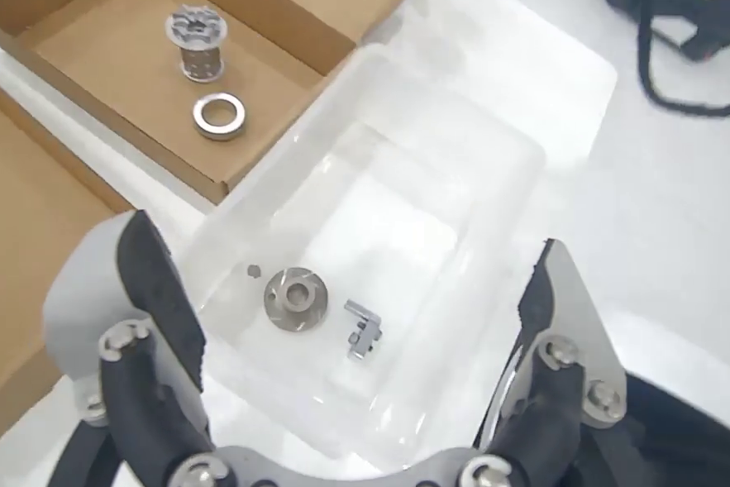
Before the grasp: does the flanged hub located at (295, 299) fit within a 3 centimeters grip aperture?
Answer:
Nope.
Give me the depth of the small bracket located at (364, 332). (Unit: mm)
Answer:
348 millimeters.
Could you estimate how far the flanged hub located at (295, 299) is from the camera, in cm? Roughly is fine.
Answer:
35 centimeters.
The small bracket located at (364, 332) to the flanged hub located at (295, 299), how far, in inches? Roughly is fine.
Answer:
3 inches.
